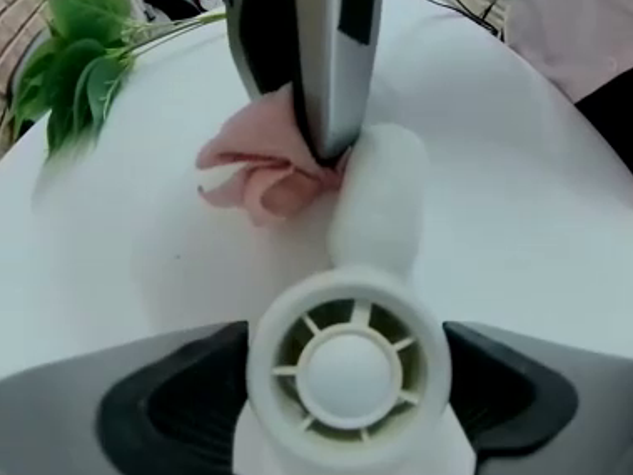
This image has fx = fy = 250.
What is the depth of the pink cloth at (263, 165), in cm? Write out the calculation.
Physical span ≈ 5.3 cm
Endpoints: (230, 120), (298, 211)
Span in pixels = √((298 − 230)² + (211 − 120)²) = 114 px
Distance = focal length × physical span ÷ span in pixels = 250 × 5.3 ÷ 114 = 11.6 cm
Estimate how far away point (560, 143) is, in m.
0.158
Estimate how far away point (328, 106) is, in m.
0.094
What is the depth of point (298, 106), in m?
0.104
